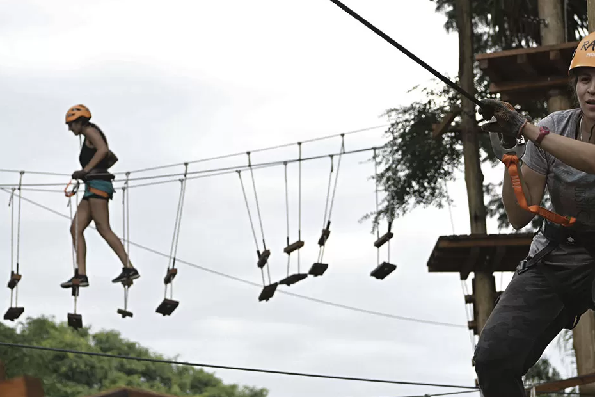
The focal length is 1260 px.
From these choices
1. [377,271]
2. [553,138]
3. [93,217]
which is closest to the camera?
[553,138]

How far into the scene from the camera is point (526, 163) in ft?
13.9

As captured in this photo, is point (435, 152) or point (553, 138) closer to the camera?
point (553, 138)

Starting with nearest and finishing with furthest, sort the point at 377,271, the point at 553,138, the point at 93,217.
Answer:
the point at 553,138 → the point at 93,217 → the point at 377,271

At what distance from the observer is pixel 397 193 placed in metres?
15.7

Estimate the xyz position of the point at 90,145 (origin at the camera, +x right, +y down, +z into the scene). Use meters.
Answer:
(-1.81, -0.47, 10.94)

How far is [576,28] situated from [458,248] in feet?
13.5

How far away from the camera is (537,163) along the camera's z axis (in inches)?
166

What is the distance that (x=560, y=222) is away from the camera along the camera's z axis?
4.14 metres

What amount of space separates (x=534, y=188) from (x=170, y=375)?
37.4 m

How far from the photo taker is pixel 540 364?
59.4ft

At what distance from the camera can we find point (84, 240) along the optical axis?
37.5 feet

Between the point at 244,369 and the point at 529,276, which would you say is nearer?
the point at 529,276

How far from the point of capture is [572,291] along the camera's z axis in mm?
4219

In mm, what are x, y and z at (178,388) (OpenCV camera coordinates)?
(-3769, 6026, 39878)

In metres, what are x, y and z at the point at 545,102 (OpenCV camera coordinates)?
(2.96, -1.14, 15.14)

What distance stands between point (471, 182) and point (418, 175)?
2.19m

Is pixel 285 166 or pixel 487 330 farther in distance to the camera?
pixel 285 166

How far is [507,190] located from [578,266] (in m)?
0.35

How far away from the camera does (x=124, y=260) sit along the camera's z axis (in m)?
11.4

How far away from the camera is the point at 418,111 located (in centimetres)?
1575

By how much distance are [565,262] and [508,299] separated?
0.23 meters

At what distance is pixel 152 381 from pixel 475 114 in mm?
27086
